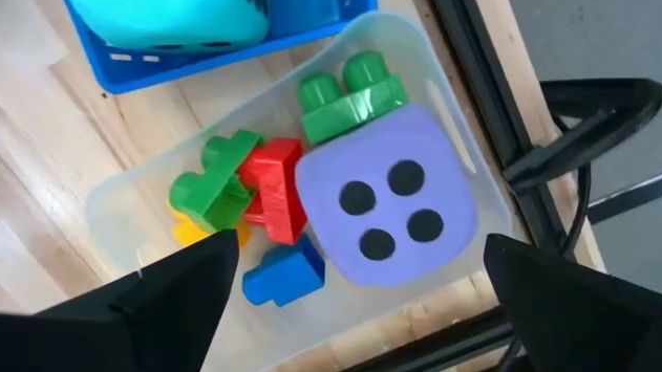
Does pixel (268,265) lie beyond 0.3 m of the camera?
No
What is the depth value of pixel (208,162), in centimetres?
21.1 cm
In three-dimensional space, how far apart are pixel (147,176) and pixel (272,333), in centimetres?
16.3 cm
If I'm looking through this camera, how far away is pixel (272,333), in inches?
11.4 in
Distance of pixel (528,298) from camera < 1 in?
No
